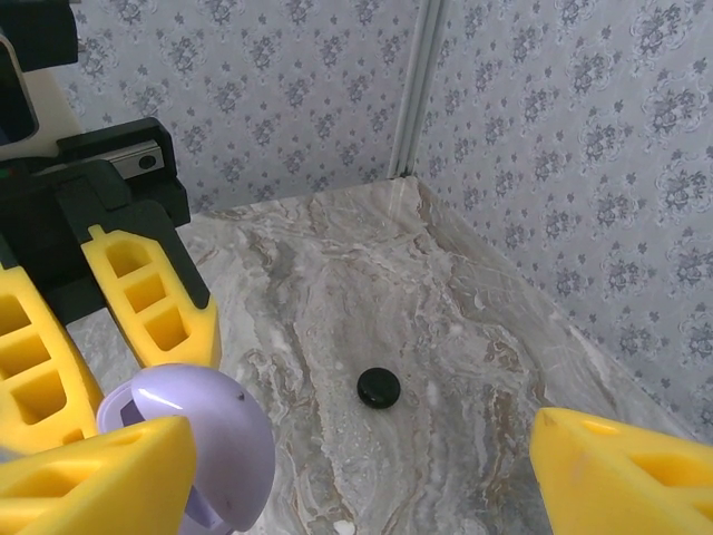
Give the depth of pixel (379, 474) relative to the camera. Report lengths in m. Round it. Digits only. 0.43
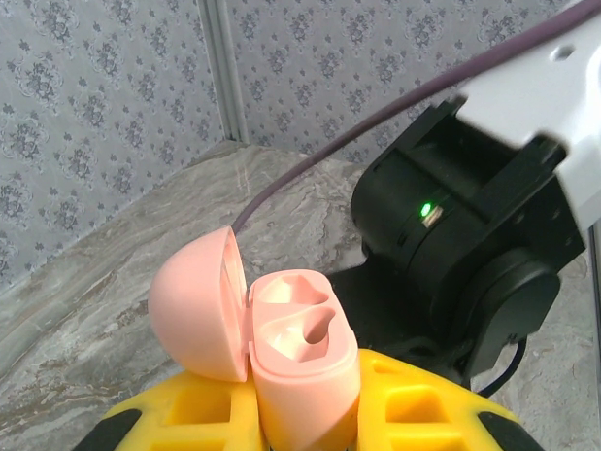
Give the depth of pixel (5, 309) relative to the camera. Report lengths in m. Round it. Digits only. 0.50
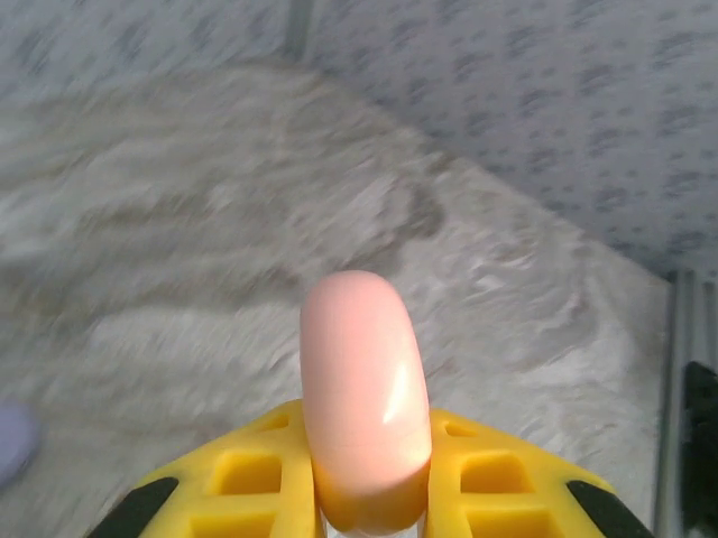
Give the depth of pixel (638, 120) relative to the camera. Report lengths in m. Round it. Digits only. 0.59
